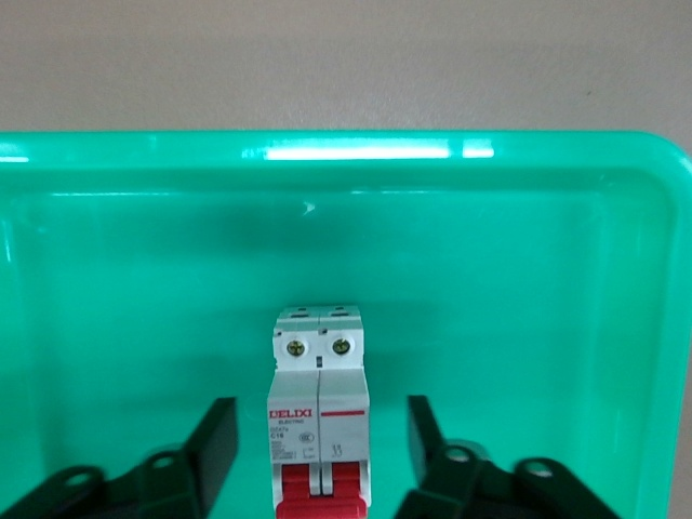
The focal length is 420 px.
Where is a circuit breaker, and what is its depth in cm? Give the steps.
Pixel: (318, 404)
Edges: (268, 413), (369, 412)
Span in pixels = √((369 − 268)² + (413 − 412)²) = 101 px
Real span ≈ 3.5 cm
Distance from the camera = focal length × real span / span in pixels = 420 × 3.5 / 101 = 14.6 cm
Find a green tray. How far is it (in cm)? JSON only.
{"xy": [515, 265], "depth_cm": 20.3}
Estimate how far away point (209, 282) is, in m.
0.200
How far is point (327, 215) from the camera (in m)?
0.196
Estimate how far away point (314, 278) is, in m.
0.201
